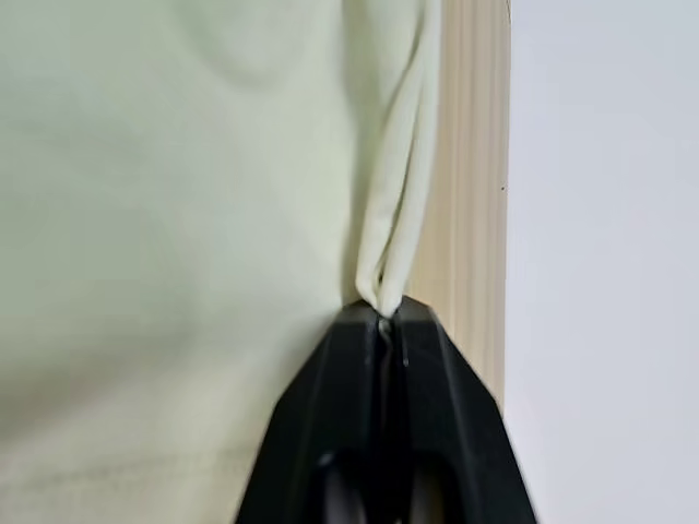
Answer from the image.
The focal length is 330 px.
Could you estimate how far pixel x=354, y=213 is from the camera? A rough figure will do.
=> 10 centimetres.
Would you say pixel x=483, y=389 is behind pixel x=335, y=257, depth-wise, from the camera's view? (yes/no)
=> No.
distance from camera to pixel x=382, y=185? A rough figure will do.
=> 9 centimetres.
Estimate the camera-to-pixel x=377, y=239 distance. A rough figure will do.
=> 9 centimetres.
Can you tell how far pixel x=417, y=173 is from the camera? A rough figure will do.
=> 9 centimetres.
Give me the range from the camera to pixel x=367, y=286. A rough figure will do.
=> 8 centimetres.
